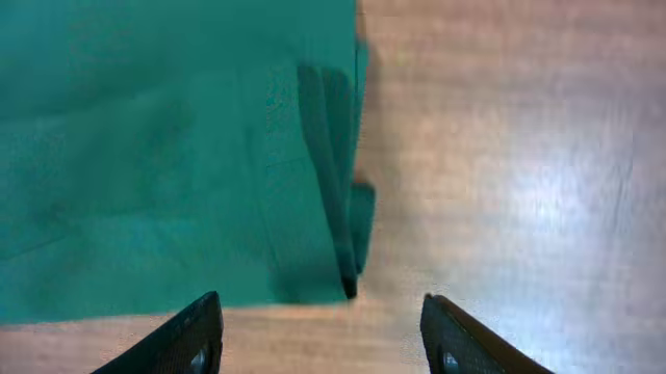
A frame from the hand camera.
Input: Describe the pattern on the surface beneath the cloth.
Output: Streaky brown wood grain
Input: Give me the depth of the spot at (x=303, y=169).
Output: Its depth is about 14.9 centimetres.
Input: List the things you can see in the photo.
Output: A folded green cloth, a wooden surface and two black gripper fingers are in view.
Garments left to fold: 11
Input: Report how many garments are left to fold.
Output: There are 11 garments left to fold.
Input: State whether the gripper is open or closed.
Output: The gripper is open.
